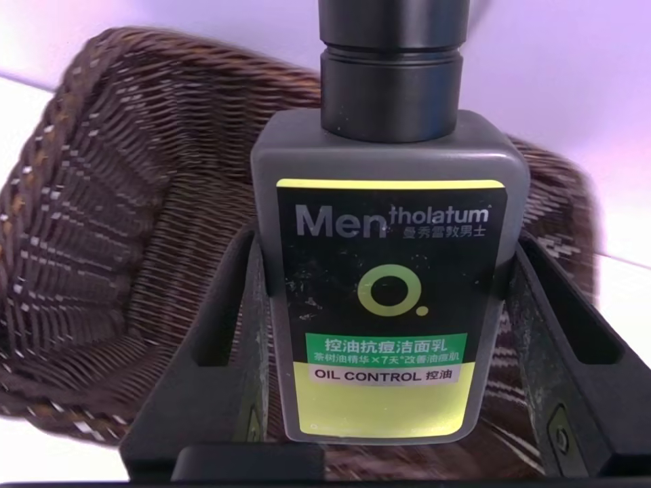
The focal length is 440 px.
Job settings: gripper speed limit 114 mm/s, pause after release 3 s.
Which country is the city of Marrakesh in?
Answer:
Marrakesh is in Morocco.
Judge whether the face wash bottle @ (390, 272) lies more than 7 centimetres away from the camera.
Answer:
yes
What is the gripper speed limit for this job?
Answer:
The gripper speed limit is 114 mm/s.
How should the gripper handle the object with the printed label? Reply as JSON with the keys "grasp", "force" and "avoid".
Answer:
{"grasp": "hold it by both sides of the body", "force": "firm but gentle, so it doesn't get squeezed", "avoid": "pressing or pulling on the black top"}
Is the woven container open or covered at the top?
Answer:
Open at the top
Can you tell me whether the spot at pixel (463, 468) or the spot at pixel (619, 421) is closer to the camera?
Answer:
the spot at pixel (619, 421)
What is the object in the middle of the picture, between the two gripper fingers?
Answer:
A Mentholatum face wash bottle
